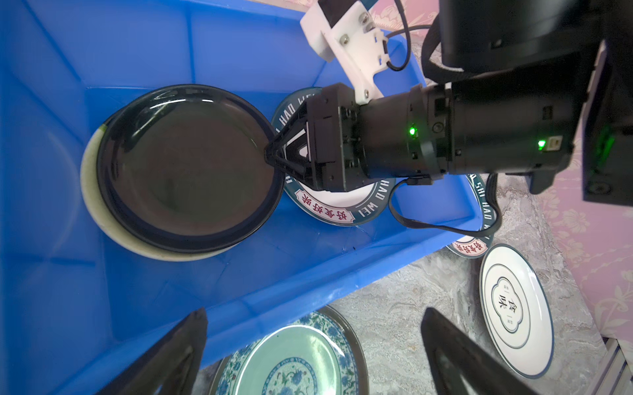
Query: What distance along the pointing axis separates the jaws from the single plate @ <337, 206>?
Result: approximately 17.1cm
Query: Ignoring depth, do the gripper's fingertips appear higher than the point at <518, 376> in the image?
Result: yes
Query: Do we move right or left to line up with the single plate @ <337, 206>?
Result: right
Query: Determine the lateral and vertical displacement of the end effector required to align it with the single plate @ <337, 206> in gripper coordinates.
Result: right 3.1cm, then down 4.5cm
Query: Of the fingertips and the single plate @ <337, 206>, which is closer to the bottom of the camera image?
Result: the fingertips
